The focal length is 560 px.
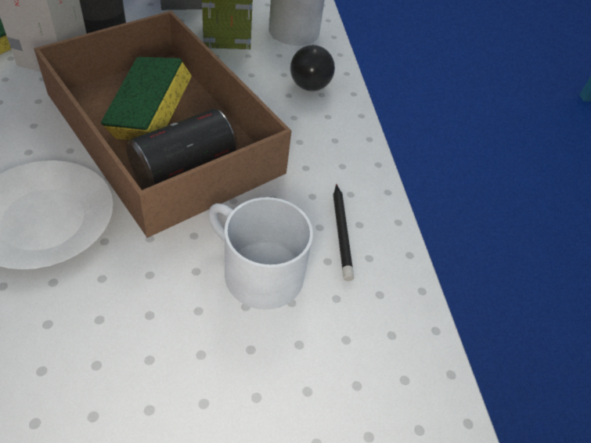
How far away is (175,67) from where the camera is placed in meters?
0.72

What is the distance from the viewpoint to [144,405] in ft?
1.73

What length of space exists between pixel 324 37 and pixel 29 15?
1.482ft

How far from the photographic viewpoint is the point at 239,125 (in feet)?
2.56

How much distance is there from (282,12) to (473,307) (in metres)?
1.11

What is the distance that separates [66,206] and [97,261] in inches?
3.50

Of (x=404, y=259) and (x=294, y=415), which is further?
(x=404, y=259)

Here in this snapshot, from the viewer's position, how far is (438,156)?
6.727ft

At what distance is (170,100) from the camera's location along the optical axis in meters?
0.72

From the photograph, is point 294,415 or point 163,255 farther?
point 163,255

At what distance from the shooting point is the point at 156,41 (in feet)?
2.73

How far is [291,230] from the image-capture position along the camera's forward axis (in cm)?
62.2

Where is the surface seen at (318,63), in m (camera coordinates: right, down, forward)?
(0.034, -0.227, 0.797)

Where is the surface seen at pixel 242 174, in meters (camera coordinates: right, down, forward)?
(-0.065, -0.057, 0.677)

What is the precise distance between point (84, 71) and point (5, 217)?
259mm

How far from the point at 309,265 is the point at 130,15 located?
0.57 metres

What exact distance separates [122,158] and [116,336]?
0.25 metres

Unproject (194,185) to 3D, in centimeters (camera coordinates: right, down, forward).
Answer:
(-11.5, -4.1, 63.5)

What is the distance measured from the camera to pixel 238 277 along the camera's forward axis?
1.880 ft

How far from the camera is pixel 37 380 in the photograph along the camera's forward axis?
0.53 meters
